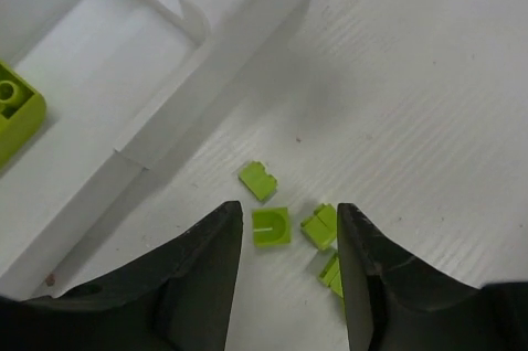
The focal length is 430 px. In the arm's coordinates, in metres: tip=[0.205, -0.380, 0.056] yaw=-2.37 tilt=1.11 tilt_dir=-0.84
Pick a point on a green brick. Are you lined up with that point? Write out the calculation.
Green brick: pixel (271, 222)
Spot straight below the gripper: (291, 221)
Gap right in the image ≈ -0.008 m
Gap up in the image ≈ 0.000 m
Image right, in the arm's axes = (cos(yaw), sin(yaw)) = (cos(-2.37), sin(-2.37)) = (-0.717, -0.697)
Image up, in the arm's axes = (-sin(yaw), cos(yaw)) = (0.697, -0.717)
Move = gap right · image right + gap up · image up = -0.008 · (-0.717, -0.697) + 0.000 · (0.697, -0.717) = (0.006, 0.006) m
Goal = tip + move = (0.205, -0.380) + (0.006, 0.006) = (0.211, -0.374) m
Distance to move = √(0.006² + 0.006²) = 0.008 m
Lined up (within 0.02 m)? 0.008 < 0.02, so yes
